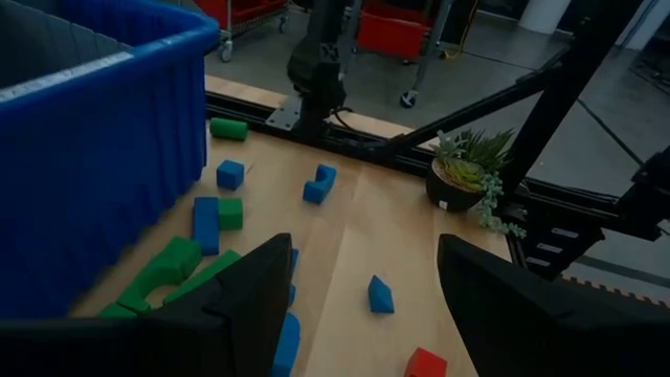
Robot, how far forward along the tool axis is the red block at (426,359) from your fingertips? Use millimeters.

Close to 151mm.

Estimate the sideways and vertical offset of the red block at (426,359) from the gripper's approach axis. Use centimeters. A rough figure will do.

Shift 7cm to the right and 20cm down.

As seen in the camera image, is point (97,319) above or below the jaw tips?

Point (97,319) appears below the jaw tips in the camera image.

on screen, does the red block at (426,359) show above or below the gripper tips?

In the photo, the red block at (426,359) is below the gripper tips.

